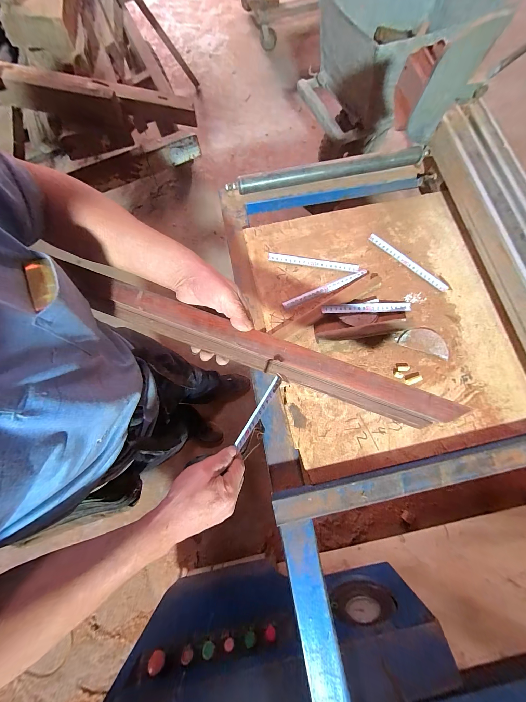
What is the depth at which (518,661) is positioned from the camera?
18.97 inches

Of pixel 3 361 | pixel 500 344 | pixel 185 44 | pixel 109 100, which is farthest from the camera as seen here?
pixel 185 44

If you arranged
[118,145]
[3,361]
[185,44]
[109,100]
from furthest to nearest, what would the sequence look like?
1. [185,44]
2. [118,145]
3. [109,100]
4. [3,361]

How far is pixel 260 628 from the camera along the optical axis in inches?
23.77

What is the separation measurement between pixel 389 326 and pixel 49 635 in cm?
60.3

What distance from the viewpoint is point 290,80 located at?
1.702 meters

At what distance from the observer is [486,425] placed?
0.460 metres

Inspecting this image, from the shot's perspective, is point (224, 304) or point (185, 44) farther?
point (185, 44)

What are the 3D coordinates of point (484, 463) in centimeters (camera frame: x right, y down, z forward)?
(37.5, 19.0, 41.9)

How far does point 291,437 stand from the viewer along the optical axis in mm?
460

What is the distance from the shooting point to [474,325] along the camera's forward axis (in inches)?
20.10

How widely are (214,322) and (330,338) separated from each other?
243 mm

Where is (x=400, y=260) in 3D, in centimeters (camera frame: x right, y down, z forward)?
(30.3, -19.8, 54.5)

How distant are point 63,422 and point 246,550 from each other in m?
1.170

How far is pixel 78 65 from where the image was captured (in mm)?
616

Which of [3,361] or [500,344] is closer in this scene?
[3,361]

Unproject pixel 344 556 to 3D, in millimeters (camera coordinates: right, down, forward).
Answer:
(309, 776, 935)

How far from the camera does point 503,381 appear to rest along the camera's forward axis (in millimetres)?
480

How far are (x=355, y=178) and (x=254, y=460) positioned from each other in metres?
1.180

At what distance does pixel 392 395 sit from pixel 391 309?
0.246 m

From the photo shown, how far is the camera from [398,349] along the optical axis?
49.5cm

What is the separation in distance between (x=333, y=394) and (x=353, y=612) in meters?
0.648

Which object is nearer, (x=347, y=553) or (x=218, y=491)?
(x=218, y=491)
